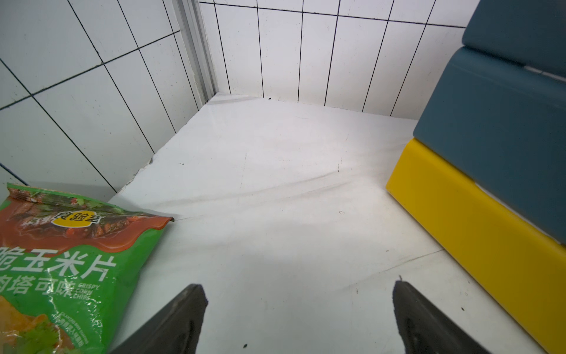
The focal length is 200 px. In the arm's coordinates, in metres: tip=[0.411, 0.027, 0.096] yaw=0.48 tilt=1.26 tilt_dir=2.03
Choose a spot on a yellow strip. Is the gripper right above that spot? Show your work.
Yellow strip: at (516, 261)
Going straight down, the gripper lands at: (284, 327)
Gap right in the picture ~ 0.175 m
Gap up in the picture ~ 0.032 m
Picture right, in the arm's axes = (cos(yaw), sin(yaw)) = (cos(0.48), sin(0.48)) = (0.887, 0.462)
Picture up, in the arm's axes = (-sin(yaw), cos(yaw)) = (-0.462, 0.887)
Move = gap right * picture right + gap up * picture up = 0.175 * (0.887, 0.462) + 0.032 * (-0.462, 0.887) = (0.140, 0.109) m
New position = tip + move = (0.411, 0.027) + (0.140, 0.109) = (0.551, 0.136) m
Length of the move = sqrt(0.140**2 + 0.109**2) = 0.177 m
Lined up (within 0.02 m)? 0.177 >= 0.02, so no
